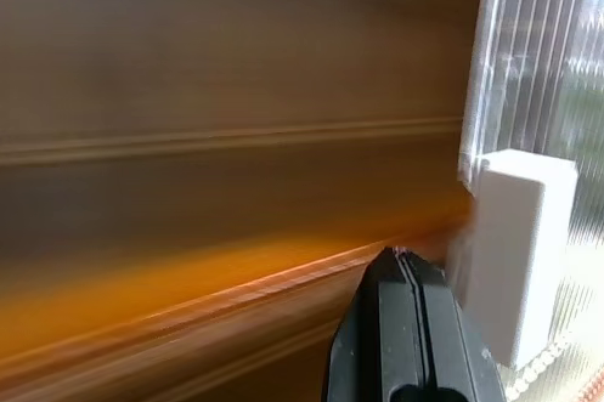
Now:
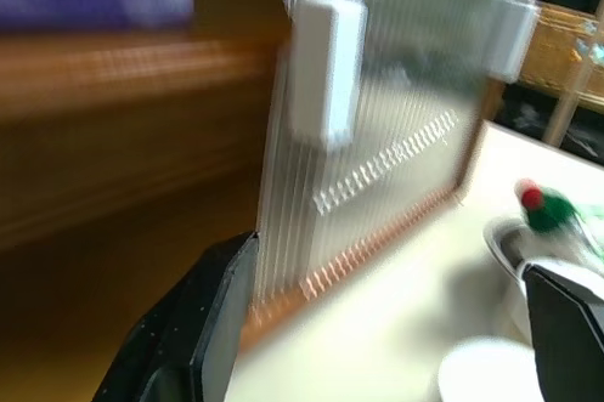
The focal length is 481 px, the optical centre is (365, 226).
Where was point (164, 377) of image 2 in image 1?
on the gripper
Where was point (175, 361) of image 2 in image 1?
on the gripper
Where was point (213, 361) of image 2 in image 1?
on the gripper
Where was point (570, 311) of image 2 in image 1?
on the gripper
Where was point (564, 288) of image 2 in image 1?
on the gripper
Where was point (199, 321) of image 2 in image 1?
on the gripper
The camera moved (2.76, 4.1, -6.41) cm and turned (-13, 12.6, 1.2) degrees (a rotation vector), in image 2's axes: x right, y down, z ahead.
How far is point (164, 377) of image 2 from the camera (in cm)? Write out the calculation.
In image 1: it moves with the camera, so can't triangulate
Depth ≈ 6.8 cm
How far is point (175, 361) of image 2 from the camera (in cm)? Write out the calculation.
In image 1: it moves with the camera, so can't triangulate
Depth ≈ 6.9 cm
